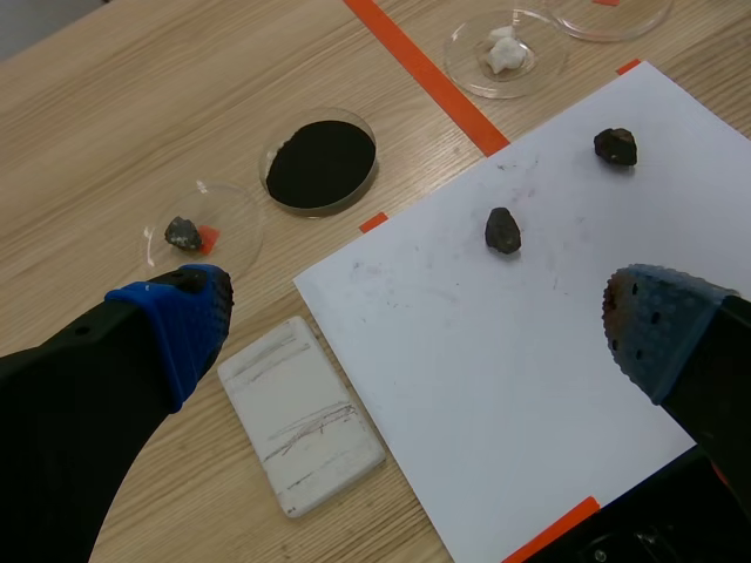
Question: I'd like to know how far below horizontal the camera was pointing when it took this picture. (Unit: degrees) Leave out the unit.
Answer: 65

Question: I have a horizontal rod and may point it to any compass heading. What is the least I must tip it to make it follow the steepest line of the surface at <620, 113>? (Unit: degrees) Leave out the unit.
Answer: 0

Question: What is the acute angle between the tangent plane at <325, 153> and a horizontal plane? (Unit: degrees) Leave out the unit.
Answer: 2

